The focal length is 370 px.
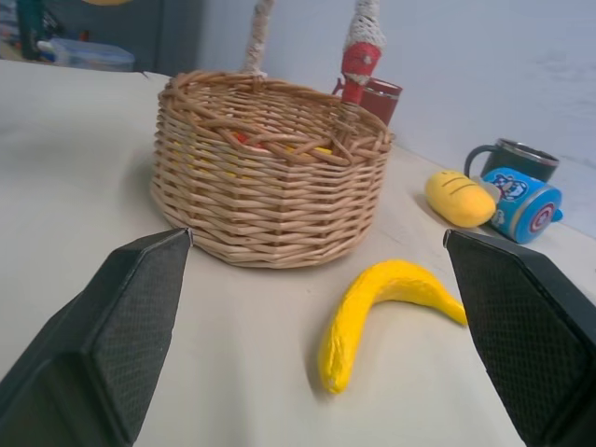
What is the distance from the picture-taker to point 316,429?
0.17 m

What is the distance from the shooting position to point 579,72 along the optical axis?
22.01 inches

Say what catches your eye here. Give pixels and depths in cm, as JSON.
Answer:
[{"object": "banana", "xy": [383, 276], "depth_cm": 24.3}]

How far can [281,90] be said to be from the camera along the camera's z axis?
0.37 metres

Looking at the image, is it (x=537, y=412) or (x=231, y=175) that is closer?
(x=537, y=412)

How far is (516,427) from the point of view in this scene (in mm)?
71

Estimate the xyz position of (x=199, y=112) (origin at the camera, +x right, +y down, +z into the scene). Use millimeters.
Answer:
(-60, -68, 224)

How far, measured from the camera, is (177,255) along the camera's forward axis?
0.09m

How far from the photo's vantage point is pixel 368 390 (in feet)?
0.65

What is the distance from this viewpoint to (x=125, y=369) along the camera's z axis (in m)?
0.06

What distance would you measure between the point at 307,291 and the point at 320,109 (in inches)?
8.09

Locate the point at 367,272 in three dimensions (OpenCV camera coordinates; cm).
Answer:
(4.5, 3.2, 24.2)

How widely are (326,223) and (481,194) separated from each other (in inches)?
10.29

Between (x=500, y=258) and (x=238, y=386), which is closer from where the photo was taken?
(x=500, y=258)

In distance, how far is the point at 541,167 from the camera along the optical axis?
49.7cm

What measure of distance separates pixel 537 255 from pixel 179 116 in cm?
21.6

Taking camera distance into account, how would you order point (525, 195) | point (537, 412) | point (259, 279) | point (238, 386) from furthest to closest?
point (525, 195) > point (259, 279) > point (238, 386) > point (537, 412)
